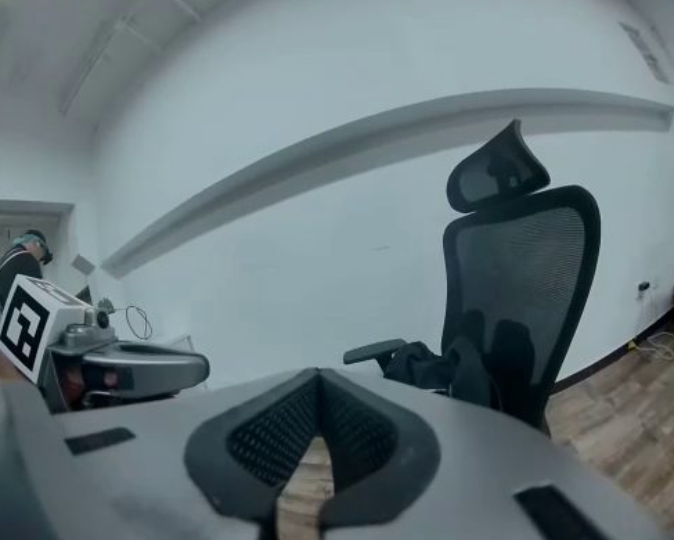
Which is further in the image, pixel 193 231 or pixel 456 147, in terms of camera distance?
pixel 193 231

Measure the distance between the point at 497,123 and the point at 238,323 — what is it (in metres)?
1.584

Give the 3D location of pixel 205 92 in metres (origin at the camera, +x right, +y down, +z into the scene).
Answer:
(-0.644, -0.878, 0.716)

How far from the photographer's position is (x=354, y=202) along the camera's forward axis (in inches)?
33.26

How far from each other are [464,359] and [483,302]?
197 mm

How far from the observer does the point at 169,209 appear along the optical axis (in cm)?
83.8

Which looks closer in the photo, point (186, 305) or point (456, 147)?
point (456, 147)

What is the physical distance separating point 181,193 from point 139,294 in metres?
0.989

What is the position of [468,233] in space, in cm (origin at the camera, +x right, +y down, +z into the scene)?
(40.8, -10.9, 58.7)

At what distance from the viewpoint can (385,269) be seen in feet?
2.814

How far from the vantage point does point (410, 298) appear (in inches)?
33.63

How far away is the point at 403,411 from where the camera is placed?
0.066 m

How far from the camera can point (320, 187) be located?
0.860m

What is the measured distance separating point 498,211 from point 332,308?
27.97 inches

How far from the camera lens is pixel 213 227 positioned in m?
0.982

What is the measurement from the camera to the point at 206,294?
3.422 feet

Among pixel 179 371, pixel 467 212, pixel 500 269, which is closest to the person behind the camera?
pixel 179 371

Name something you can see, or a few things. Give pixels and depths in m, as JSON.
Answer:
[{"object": "bag", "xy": [435, 367], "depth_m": 0.451}]
